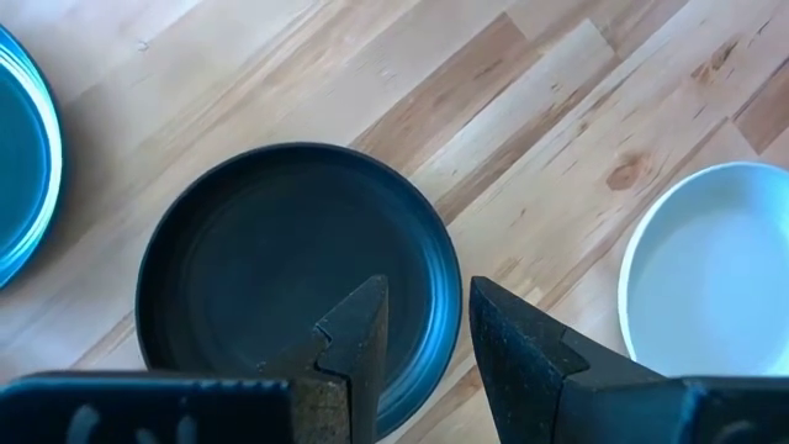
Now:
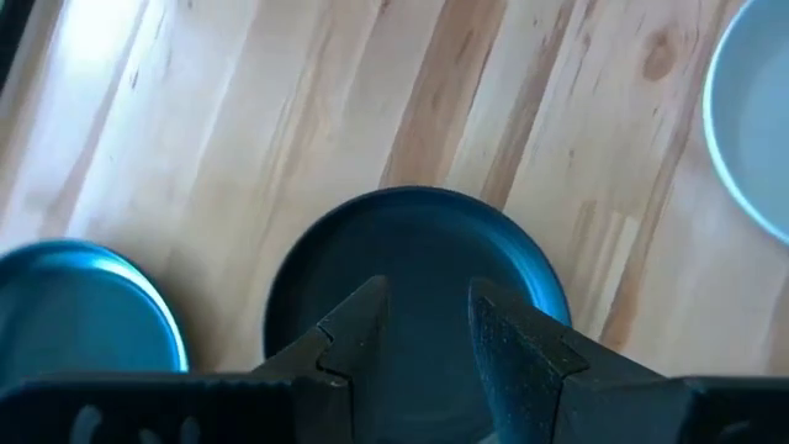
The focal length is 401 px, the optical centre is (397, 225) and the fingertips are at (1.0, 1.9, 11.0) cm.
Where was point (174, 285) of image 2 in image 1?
[76, 116]
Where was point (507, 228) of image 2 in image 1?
[442, 245]
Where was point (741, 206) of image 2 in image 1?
[620, 323]
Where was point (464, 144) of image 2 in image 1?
[442, 153]
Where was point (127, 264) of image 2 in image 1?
[30, 66]
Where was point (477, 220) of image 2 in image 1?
[421, 225]
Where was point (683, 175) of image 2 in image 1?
[593, 274]
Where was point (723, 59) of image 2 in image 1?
[666, 203]
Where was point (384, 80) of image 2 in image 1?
[405, 54]
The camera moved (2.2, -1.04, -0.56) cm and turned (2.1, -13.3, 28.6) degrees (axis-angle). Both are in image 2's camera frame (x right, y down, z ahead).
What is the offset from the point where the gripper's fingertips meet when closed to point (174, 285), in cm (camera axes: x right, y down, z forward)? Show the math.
In image 1: (76, 116)
Lens distortion: small, but the point shifts too little to triangulate reliably
Depth ≈ 30.1 cm
Right of the camera ≈ -16.9 cm
Down from the camera ≈ 4.6 cm
From the fingertips = (right, down, depth) − fingertips = (-16.9, 4.6, 30.1) − (1.0, 1.9, 11.0) = (-17.9, 2.7, 19.1) cm
Would closing now pinch that exact spot? no
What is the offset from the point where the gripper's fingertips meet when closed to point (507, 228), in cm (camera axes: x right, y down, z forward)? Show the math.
In image 1: (442, 245)
Lens distortion: small
Corrected for the turn = (442, 245) rotated by (-2.1, 13.3, -28.6) degrees = (545, 212)
Disparity in x = 545 − 507 = 38 px
Pixels from centre = 545 − 397 = 148 px
Depth = (focal length × move right − pixels from centre × move ahead) ÷ disparity = (401 × 2.2 − 148 × (-0.56)) ÷ 38 = (882.2 − (-82.88)) ÷ 38 = 965.08 ÷ 38 = 25.4 cm
Right of the camera = (x − centre x) × depth ÷ focal length = (507 − 397) × 25.4 ÷ 401 = 7.0 cm
Down from the camera = (y − centre y) × depth ÷ focal length = (228 − 225) × 25.4 ÷ 401 = 0.2 cm
From the fingertips = (right, down, depth) − fingertips = (7.0, 0.2, 25.4) − (1.0, 1.9, 11.0) = (6.0, -1.7, 14.4) cm
Would closing now pinch that exact spot? no
